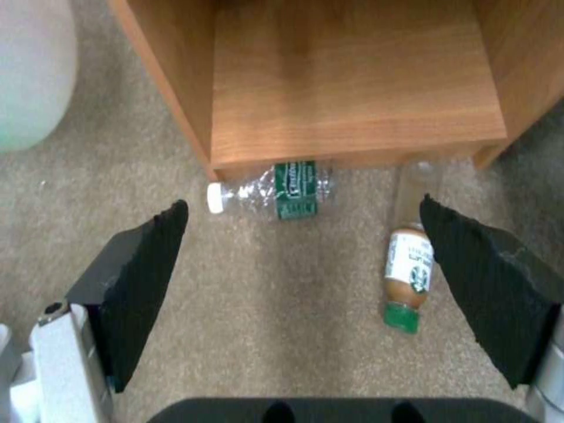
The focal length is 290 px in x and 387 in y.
Estimate the camera's range to the point at (46, 227). Use a full sentence. Seen from the camera, the point at (46, 227) lies at a depth of 46.1 cm.
Depth comparison between the point at (298, 121) and the point at (195, 131): which is farther? Use a full sentence. Between the point at (298, 121) and the point at (195, 131), the greater distance from the camera belongs to the point at (298, 121).
The point at (254, 52) is how far from the camera? Use a full sentence. Relative to the camera, the point at (254, 52) sits at a depth of 41.3 cm.
Determine whether the point at (466, 33) is positioned farther from the camera than the point at (507, 359). True or false? true
At what distance from the camera does the point at (255, 264) appear? Use a full sentence. From the lens, the point at (255, 264) is about 41.4 cm away.
